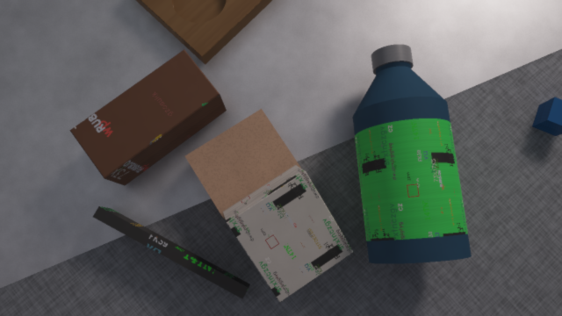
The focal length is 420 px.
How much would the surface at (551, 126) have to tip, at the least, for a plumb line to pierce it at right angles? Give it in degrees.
~89 deg
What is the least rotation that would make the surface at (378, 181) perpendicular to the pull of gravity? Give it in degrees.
~51 deg
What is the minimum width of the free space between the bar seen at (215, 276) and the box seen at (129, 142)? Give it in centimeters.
~2.1 cm
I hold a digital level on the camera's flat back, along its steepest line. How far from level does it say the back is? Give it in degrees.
~11 deg
